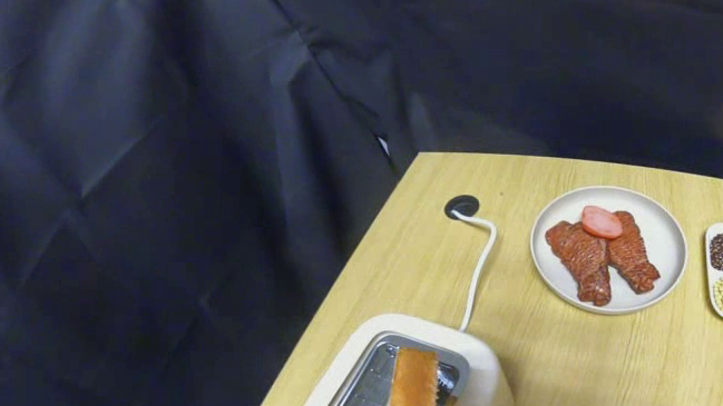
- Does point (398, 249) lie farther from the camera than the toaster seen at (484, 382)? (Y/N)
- Y
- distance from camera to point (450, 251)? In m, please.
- 0.507 meters
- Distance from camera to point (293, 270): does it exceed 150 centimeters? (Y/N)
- N
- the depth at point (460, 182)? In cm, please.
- 62.3 centimeters
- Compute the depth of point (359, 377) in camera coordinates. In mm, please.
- 241 millimeters
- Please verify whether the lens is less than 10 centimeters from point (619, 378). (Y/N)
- N
